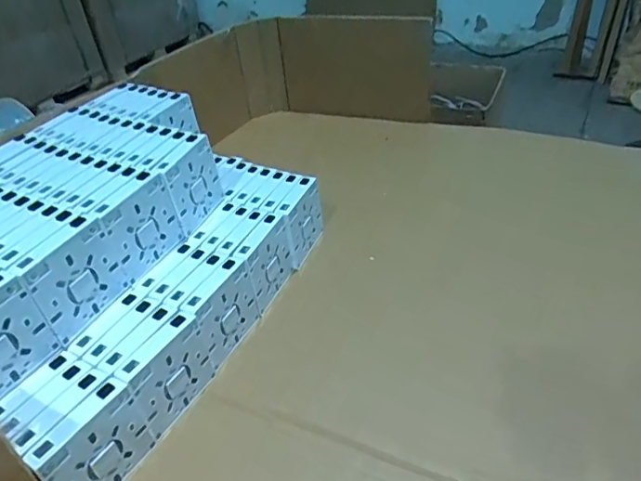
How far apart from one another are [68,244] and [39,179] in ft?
0.451

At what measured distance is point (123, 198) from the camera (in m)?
0.500

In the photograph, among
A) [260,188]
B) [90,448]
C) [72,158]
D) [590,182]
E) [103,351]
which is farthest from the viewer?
[590,182]

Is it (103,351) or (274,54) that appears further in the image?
(274,54)

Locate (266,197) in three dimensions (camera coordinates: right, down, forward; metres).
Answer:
(-0.067, -0.053, 0.638)

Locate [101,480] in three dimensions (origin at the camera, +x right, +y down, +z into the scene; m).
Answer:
(-0.181, 0.198, 0.426)

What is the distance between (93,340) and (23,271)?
9.0 cm

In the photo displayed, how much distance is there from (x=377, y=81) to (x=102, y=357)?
727 millimetres

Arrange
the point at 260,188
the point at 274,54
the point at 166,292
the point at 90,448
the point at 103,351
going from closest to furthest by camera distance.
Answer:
the point at 90,448
the point at 103,351
the point at 166,292
the point at 260,188
the point at 274,54

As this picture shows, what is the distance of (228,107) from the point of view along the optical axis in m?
1.033

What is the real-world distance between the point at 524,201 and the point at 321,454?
21.79 inches

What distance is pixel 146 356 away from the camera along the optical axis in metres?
0.452

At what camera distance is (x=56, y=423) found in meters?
0.400

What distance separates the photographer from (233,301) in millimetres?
543

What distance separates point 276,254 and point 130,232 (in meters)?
0.167

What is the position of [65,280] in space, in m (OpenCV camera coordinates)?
(-0.225, 0.036, 0.456)

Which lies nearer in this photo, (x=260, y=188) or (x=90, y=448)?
(x=90, y=448)

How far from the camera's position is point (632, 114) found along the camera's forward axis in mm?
2107

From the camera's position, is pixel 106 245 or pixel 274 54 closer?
pixel 106 245

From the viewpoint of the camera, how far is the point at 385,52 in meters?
0.894

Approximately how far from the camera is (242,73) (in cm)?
97.6

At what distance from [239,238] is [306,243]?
12.1 cm

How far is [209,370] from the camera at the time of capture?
20.68 inches
